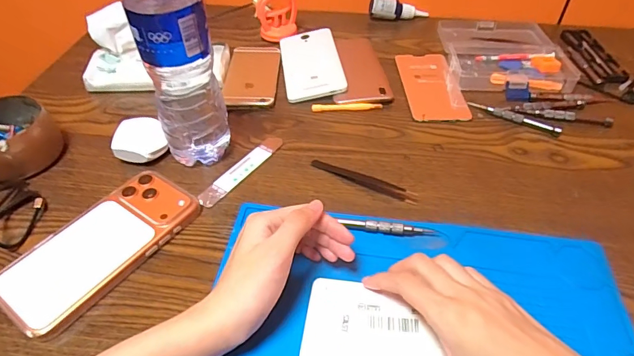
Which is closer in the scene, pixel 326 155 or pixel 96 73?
pixel 326 155

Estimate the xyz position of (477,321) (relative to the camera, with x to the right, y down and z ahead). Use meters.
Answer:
(0.096, 0.086, 0.254)

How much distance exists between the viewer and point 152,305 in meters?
0.337

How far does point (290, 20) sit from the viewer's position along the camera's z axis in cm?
63.9

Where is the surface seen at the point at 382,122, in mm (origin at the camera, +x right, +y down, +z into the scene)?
(76, -65, 496)

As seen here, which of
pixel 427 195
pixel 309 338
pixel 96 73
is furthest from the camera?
pixel 96 73

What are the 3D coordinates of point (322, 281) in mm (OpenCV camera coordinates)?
(4, 82, 338)

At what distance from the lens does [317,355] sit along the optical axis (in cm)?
29.8

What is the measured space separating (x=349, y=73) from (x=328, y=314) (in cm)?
32.8

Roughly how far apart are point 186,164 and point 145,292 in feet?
0.484

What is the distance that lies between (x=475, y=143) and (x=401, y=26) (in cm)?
30.1

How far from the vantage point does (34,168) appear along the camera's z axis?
1.448ft

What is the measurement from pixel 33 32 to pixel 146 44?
3.482ft

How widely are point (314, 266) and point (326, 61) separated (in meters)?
0.309

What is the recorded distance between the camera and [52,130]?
17.81 inches

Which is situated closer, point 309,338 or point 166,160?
point 309,338

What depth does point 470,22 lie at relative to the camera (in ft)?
2.154

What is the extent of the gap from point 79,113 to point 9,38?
2.744 ft

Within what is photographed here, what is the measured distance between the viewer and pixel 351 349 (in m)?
0.301

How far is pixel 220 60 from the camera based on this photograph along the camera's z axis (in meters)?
0.557

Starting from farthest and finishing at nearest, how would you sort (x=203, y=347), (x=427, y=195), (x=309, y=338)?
1. (x=427, y=195)
2. (x=309, y=338)
3. (x=203, y=347)

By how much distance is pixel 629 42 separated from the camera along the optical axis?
64.4 cm

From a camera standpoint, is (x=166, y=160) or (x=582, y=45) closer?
(x=166, y=160)
